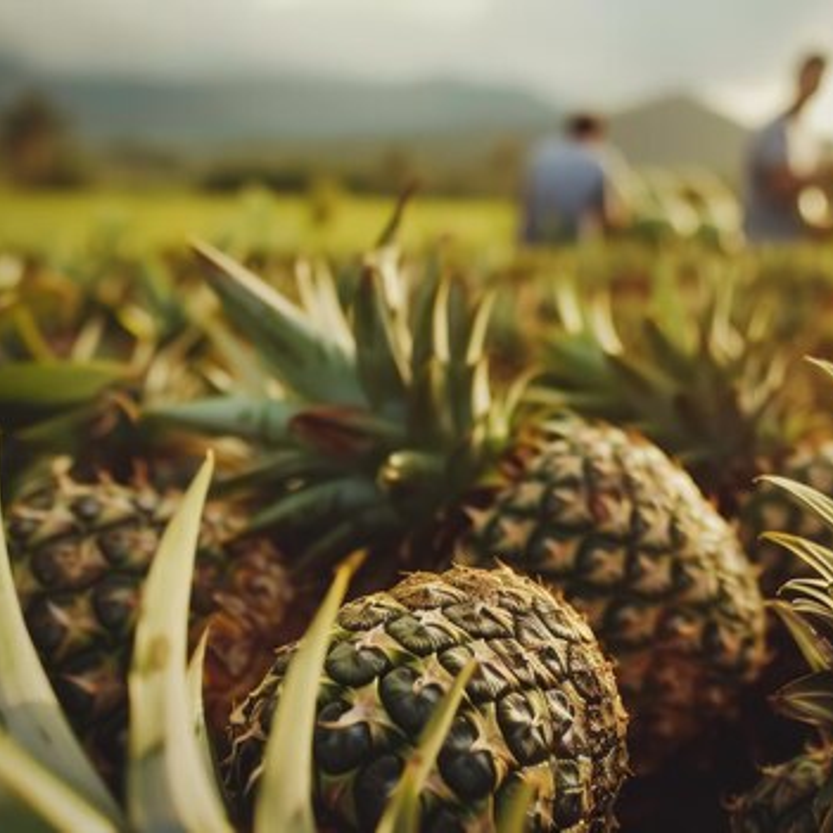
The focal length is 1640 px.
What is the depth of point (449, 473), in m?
0.909
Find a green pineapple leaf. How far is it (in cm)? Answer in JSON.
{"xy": [3, 644], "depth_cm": 58.0}
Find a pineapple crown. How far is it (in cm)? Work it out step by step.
Pixel: (359, 399)
Edges: (198, 252), (492, 466)
Span in pixels = √((492 − 198)² + (466 − 252)²) = 364 px
Real span ≈ 20.3 cm
Distance = focal length × real span / span in pixels = 1640 × 20.3 / 364 = 91.5 cm
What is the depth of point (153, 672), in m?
0.557
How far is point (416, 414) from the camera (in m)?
0.903
